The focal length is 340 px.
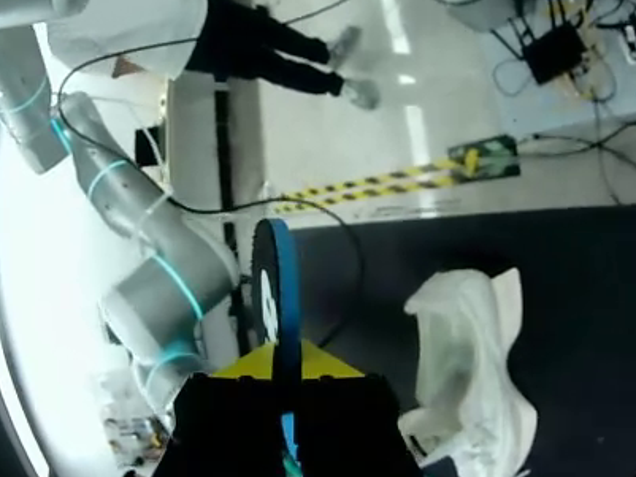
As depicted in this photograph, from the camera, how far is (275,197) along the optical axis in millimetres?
2491

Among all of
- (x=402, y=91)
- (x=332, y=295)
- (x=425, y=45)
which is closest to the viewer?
(x=332, y=295)

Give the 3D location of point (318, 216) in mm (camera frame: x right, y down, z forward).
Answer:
(1, -134, 2036)

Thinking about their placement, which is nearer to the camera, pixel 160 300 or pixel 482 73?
pixel 160 300

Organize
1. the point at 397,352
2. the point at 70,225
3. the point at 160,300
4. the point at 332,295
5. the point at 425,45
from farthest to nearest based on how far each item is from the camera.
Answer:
the point at 70,225
the point at 425,45
the point at 332,295
the point at 397,352
the point at 160,300

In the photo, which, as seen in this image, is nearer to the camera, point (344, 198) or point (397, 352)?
point (397, 352)

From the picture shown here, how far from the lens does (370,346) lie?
1.738 ft

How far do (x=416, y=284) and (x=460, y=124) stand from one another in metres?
0.93

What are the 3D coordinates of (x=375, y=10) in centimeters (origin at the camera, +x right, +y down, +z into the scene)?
(30.7, -111.3, 135.8)

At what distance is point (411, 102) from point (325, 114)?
0.65 meters

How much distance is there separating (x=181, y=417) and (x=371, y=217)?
158.8 centimetres

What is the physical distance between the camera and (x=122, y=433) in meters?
2.51

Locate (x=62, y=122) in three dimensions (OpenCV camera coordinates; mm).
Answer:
(-403, -179, 394)

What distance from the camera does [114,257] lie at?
2558 millimetres

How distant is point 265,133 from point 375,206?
1.32 m

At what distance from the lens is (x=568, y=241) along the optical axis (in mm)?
257

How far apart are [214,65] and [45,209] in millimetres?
2253

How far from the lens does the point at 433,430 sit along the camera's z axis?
0.865 feet

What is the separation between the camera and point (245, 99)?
2.77 m

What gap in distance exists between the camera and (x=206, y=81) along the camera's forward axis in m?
3.02

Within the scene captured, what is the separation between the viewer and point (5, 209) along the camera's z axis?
198.8 centimetres

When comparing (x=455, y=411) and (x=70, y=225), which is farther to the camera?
(x=70, y=225)

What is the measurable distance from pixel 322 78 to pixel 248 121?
57.67 inches
